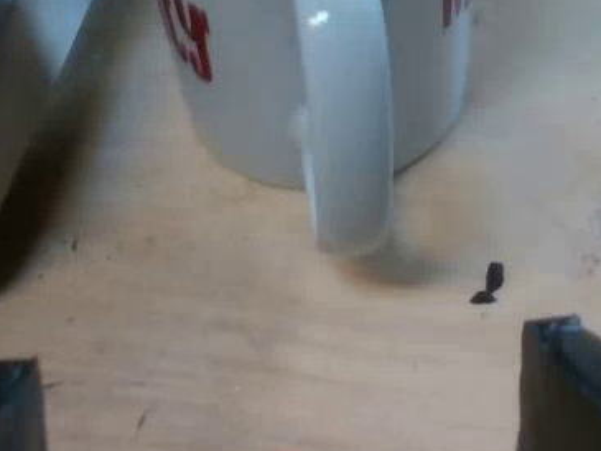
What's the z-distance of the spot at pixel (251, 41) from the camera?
About 23.2 centimeters.
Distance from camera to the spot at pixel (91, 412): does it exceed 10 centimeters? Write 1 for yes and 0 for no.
1
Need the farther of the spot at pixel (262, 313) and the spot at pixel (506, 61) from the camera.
The spot at pixel (506, 61) is the more distant one.
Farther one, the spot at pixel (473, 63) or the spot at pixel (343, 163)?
The spot at pixel (473, 63) is deeper.
